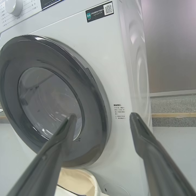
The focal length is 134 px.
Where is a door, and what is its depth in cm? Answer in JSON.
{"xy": [93, 114], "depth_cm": 38.4}
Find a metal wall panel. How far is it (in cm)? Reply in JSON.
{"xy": [174, 41], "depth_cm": 103.1}
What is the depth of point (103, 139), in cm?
39.3
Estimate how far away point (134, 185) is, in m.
0.476
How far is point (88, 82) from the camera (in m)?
0.350
